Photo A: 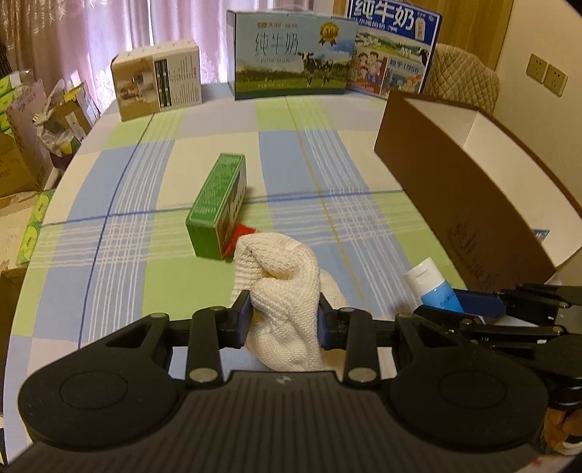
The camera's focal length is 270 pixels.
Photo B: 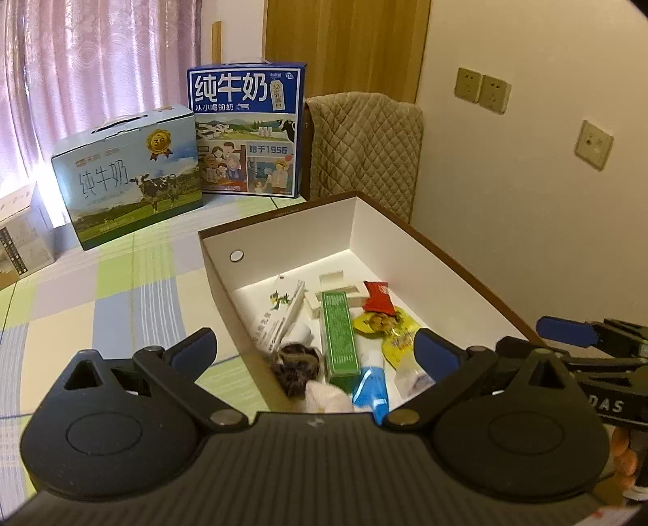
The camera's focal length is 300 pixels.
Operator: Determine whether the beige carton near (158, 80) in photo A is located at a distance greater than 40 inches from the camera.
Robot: No
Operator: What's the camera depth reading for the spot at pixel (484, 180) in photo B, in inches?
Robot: 28.1 inches or so.
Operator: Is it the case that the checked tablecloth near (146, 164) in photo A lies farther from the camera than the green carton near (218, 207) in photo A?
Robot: Yes
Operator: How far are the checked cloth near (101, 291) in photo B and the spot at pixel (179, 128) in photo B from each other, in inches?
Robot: Around 11.8 inches, point to point.
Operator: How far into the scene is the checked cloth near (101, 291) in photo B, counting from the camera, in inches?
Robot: Depth: 15.2 inches.
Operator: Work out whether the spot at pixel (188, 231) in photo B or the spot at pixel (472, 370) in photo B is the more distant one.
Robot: The more distant is the spot at pixel (188, 231) in photo B.
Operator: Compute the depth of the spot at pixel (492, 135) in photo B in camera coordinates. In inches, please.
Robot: The depth is 25.3 inches.
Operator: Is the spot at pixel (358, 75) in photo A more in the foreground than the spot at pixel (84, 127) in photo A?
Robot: Yes
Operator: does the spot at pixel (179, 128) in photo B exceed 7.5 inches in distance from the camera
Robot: Yes
